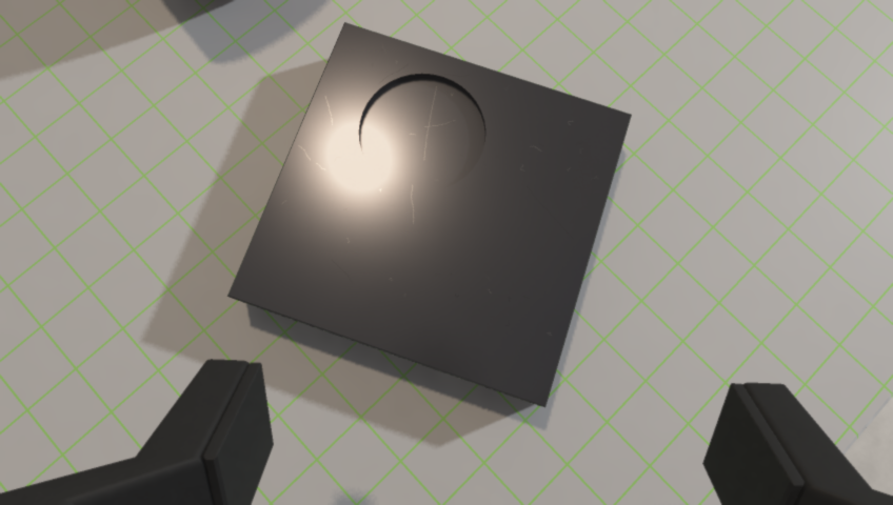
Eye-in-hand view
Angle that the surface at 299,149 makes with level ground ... 0°
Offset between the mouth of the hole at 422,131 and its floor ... 0.3cm
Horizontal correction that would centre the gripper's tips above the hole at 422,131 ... 9.2cm
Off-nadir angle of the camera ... 12°
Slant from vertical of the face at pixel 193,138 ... 90°
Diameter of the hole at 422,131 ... 4.4cm
